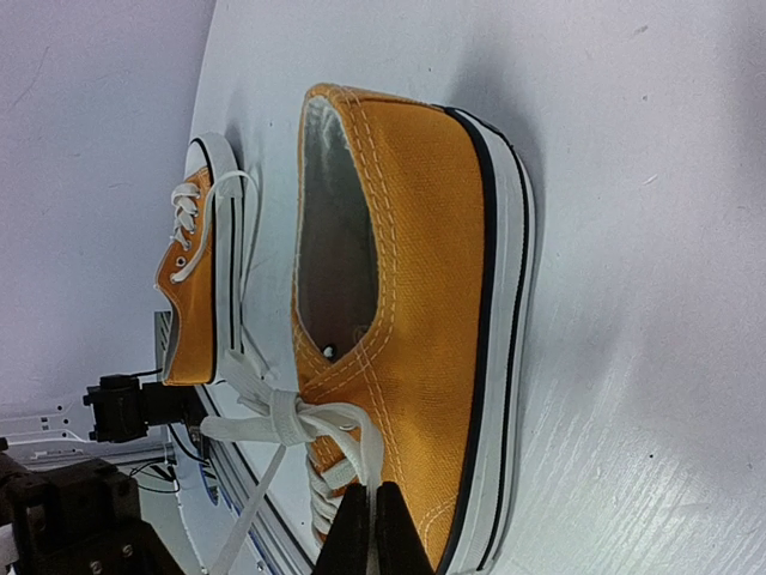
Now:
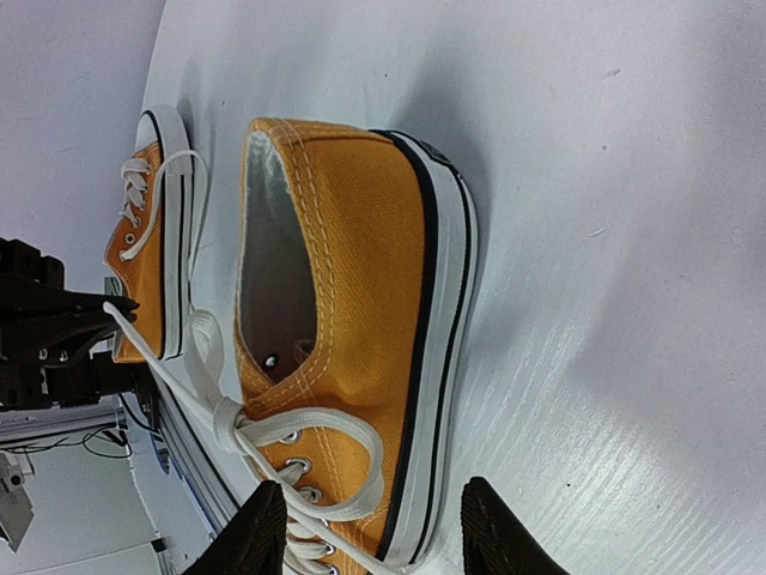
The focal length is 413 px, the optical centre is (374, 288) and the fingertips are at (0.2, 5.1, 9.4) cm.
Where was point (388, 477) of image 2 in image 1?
[456, 462]
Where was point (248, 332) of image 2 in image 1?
[306, 312]
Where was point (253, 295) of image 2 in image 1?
[311, 277]
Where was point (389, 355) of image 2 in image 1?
[455, 317]
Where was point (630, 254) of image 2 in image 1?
[686, 195]
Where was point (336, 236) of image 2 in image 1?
[397, 189]
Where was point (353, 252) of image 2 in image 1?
[414, 205]
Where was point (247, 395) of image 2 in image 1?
[303, 381]
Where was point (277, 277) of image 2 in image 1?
[334, 259]
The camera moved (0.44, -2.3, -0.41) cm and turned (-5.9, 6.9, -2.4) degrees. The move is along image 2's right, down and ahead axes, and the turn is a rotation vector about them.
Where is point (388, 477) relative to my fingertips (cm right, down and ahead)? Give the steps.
Match in image 1: (456, 462)
Lens distortion: small
Without the rotation = (456, 462) rotated by (5.9, -6.9, 2.4) degrees = (397, 414)
Parallax in y = 414 − 477 = -63 px
Pixels from centre = 414 − 288 = 126 px
Depth = (focal length × move down − pixels from centre × move ahead) / parallax = (413 × (-2.3) − 126 × (-0.41)) / (-63) = (-949.9 − (-51.66)) / (-63) = -898.24 / (-63) = 14.3 cm
Right of the camera ≈ 0.5 cm
Down from the camera ≈ 7.0 cm
Offset = (right, down, depth) − fingertips = (0.5, 7.0, 14.3) − (0.2, 5.1, 9.4) = (0.3, 1.9, 4.9) cm
Between the fingers? no
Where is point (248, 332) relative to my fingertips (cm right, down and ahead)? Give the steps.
Match in image 1: (306, 312)
Lens distortion: small
Without the rotation = (306, 312) rotated by (5.9, -6.9, 2.4) degrees = (254, 265)
Parallax in y = 265 − 332 = -67 px
Pixels from centre = 265 − 288 = -23 px
Depth = (focal length × move down − pixels from centre × move ahead) / parallax = (413 × (-2.3) − (-23) × (-0.41)) / (-67) = (-949.9 − 9.43) / (-67) = -959.33 / (-67) = 14.3 cm
Right of the camera ≈ -4.5 cm
Down from the camera ≈ 1.6 cm
Offset = (right, down, depth) − fingertips = (-4.5, 1.6, 14.3) − (0.2, 5.1, 9.4) = (-4.7, -3.5, 4.9) cm
Between the fingers? no
